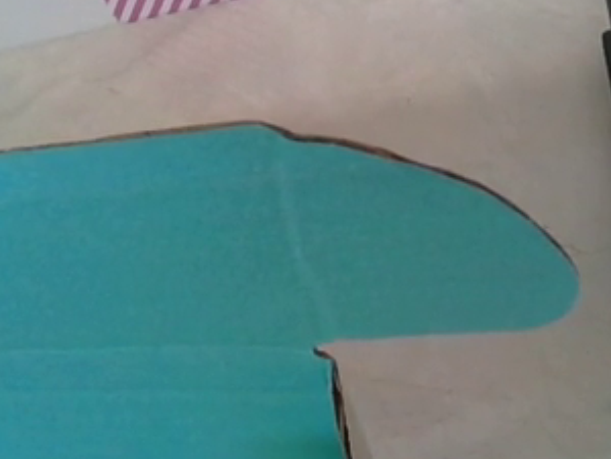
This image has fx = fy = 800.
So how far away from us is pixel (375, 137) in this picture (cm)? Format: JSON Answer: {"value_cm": 34.3}
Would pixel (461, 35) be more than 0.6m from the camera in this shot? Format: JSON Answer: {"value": false}
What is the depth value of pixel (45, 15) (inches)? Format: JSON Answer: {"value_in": 18.1}
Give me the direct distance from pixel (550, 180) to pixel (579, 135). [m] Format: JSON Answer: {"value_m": 0.024}
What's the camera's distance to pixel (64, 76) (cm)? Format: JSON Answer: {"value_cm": 44.7}
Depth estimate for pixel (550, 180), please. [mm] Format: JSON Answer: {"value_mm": 299}
